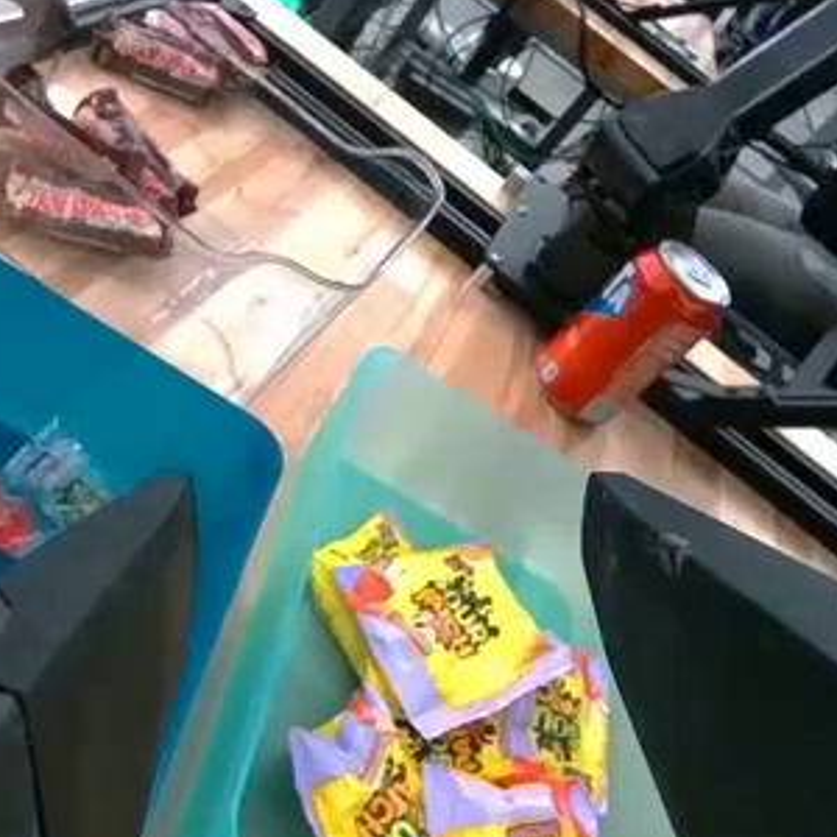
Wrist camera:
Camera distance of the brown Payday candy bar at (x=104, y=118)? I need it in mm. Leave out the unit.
492

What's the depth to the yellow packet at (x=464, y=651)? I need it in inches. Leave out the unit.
15

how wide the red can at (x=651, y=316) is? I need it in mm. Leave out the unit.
61

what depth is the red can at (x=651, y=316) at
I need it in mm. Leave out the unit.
547

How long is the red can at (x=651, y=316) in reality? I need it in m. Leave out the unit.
0.13

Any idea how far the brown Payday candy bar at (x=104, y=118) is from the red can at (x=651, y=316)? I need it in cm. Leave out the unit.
34

